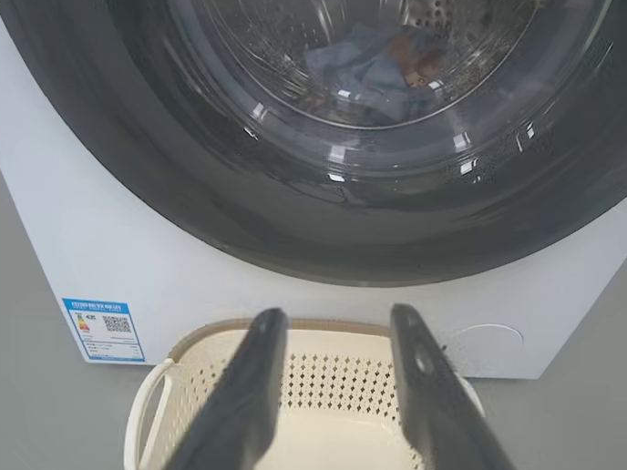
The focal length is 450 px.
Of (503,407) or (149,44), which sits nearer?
(149,44)

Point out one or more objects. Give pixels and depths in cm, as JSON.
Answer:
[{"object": "basket", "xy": [333, 467], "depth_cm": 43.7}]

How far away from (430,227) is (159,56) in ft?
0.78

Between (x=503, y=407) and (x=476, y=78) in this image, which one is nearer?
(x=476, y=78)

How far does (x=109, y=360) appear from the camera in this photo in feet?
1.57

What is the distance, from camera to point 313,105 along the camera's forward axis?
0.38 m

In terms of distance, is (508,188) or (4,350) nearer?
(508,188)

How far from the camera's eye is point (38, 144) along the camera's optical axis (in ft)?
1.14

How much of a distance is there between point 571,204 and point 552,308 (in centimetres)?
15.3

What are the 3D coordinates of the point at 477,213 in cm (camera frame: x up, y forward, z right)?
(1.7, 34.9, 13.3)

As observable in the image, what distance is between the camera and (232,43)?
0.34m

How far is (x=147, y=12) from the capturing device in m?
0.30

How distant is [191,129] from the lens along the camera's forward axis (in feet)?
1.09

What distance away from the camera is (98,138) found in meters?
0.33

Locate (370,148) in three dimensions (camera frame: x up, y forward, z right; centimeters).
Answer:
(7.3, 37.3, 4.9)

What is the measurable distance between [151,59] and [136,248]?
162mm

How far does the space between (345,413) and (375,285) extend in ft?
0.57

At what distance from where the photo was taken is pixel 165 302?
0.43 m
